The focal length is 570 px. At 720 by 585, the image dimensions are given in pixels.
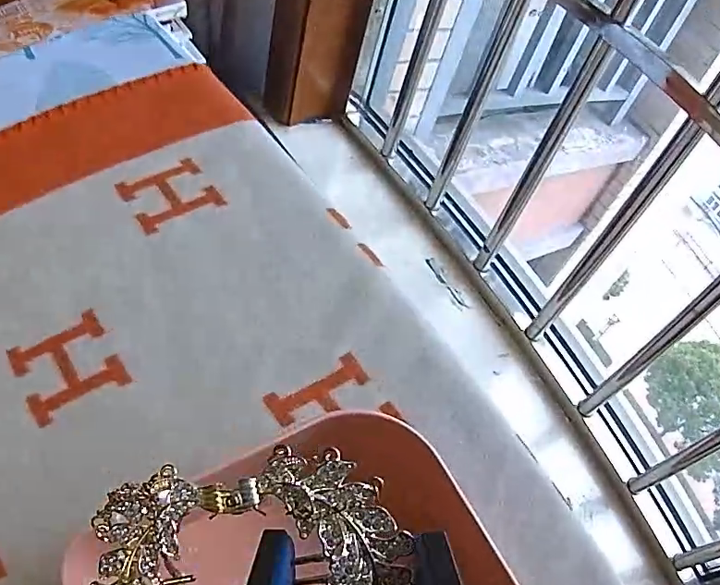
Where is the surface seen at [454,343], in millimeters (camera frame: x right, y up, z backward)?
(119, -62, -709)

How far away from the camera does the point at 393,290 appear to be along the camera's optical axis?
0.279 metres

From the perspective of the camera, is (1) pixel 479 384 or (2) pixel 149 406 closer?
(2) pixel 149 406

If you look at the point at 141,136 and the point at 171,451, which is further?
the point at 141,136

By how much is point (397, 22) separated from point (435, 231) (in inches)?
12.88

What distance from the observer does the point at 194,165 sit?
30.4 centimetres

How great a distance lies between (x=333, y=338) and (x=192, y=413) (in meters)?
0.072

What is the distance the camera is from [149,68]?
0.358 meters

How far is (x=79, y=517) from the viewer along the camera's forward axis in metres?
0.187

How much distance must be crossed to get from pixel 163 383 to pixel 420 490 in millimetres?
115

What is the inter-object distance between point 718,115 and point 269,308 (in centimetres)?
40.4

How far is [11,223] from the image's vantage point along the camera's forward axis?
26.2 cm

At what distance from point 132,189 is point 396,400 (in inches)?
7.00

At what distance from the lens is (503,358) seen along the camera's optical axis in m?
0.713

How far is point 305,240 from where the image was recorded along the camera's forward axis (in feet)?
0.940

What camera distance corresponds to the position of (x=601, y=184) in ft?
1.857

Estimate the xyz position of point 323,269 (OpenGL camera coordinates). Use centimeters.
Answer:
(-1.7, 1.1, -27.8)

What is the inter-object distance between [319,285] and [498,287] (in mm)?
517

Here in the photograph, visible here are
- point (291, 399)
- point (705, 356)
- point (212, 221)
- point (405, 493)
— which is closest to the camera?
point (405, 493)

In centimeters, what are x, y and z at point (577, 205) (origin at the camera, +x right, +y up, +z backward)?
(24.2, 10.5, -60.5)

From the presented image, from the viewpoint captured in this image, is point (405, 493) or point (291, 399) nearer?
point (405, 493)

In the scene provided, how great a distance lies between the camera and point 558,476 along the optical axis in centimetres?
63.1

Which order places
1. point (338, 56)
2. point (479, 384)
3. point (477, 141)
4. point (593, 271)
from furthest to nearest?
1. point (338, 56)
2. point (477, 141)
3. point (593, 271)
4. point (479, 384)
